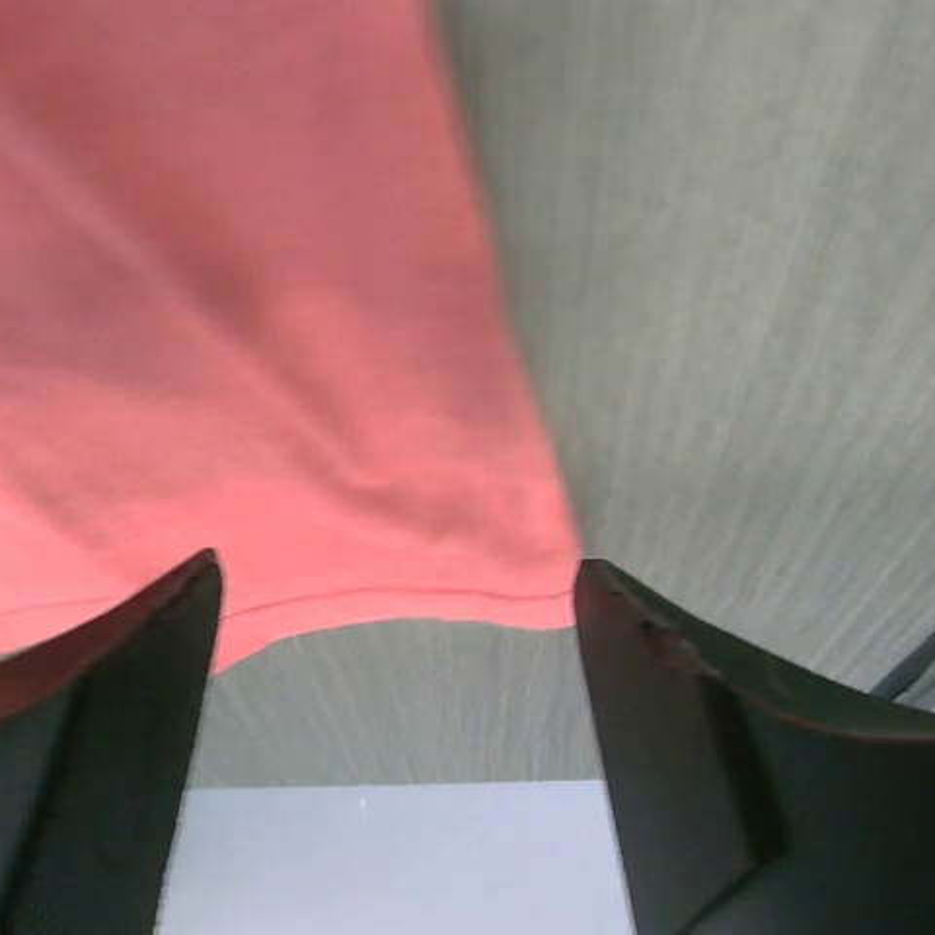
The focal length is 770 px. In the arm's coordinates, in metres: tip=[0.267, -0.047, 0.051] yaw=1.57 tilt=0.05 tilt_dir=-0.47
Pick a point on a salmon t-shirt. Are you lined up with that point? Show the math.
Salmon t-shirt: pixel (149, 332)
Where the gripper would land: (410, 421)
Offset right in the picture ≈ -0.053 m
Offset up in the picture ≈ 0.024 m
Picture right, in the arm's axes = (cos(yaw), sin(yaw)) = (cos(1.57), sin(1.57)) = (0.001, 1.000)
Picture up, in the arm's axes = (-sin(yaw), cos(yaw)) = (-1.000, 0.001)
Move = offset right * picture right + offset up * picture up = -0.053 * (0.001, 1.000) + 0.024 * (-1.000, 0.001) = (-0.024, -0.053) m
New position = tip + move = (0.267, -0.047) + (-0.024, -0.053) = (0.243, -0.100) m
Distance to move = sqrt((-0.024)^2 + (-0.053)^2) = 0.058 m
Lined up (within 0.02 m)? 0.058 >= 0.02, so no
